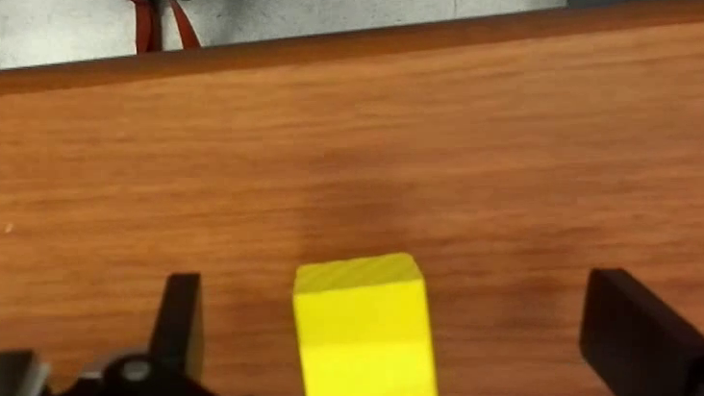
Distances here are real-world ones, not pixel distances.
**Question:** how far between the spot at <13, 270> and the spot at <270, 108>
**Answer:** 8.3 centimetres

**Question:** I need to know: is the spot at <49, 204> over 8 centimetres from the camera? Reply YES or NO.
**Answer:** YES

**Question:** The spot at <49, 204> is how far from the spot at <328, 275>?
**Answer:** 7.8 centimetres

